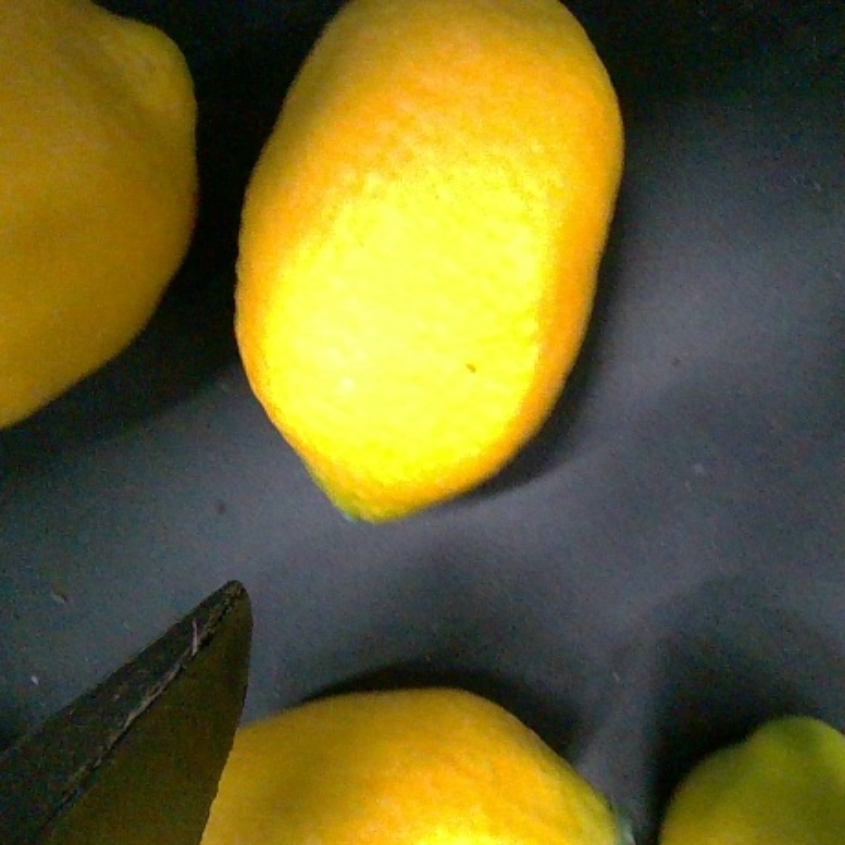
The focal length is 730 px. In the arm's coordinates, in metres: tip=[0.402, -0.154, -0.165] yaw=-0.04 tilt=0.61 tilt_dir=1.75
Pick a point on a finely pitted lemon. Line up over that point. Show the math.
Finely pitted lemon: at (427, 258)
Where the gripper would land: (564, 579)
Offset right in the image ≈ -0.016 m
Offset up in the image ≈ 0.046 m
Image right, in the arm's axes = (cos(yaw), sin(yaw)) = (cos(-0.04), sin(-0.04)) = (0.999, -0.040)
Image up, in the arm's axes = (-sin(yaw), cos(yaw)) = (0.040, 0.999)
Move = offset right * image right + offset up * image up = -0.016 * (0.999, -0.040) + 0.046 * (0.040, 0.999) = (-0.014, 0.047) m
Goal = tip + move = (0.402, -0.154) + (-0.014, 0.047) = (0.388, -0.107) m
Length of the move = sqrt((-0.014)^2 + 0.047^2) = 0.049 m
Lined up to begin with (within 0.02 m)? 0.049 >= 0.02, so no
